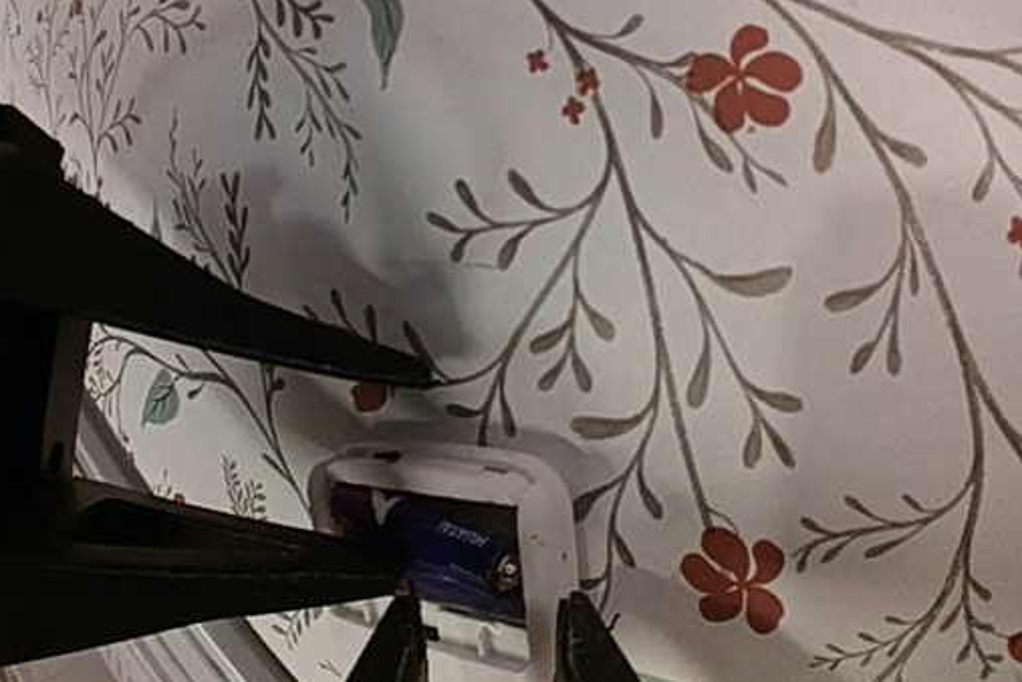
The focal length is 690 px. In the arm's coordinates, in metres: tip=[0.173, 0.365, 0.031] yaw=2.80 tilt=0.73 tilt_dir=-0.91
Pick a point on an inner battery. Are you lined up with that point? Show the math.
Inner battery: at (460, 549)
Going straight down, the gripper lands at: (552, 573)
Offset right in the picture ≈ -0.011 m
Offset up in the picture ≈ 0.007 m
Picture right, in the arm's axes = (cos(yaw), sin(yaw)) = (cos(2.80), sin(2.80)) = (-0.942, 0.335)
Picture up, in the arm's axes = (-sin(yaw), cos(yaw)) = (-0.335, -0.942)
Move = offset right · picture right + offset up · picture up = -0.011 · (-0.942, 0.335) + 0.007 · (-0.335, -0.942) = (0.008, -0.010) m
Target = tip + move = (0.173, 0.365) + (0.008, -0.010) = (0.181, 0.355) m
Distance to move = √(0.008² + (-0.010)²) = 0.013 m
Lined up (within 0.02 m)? 0.013 < 0.02, so yes
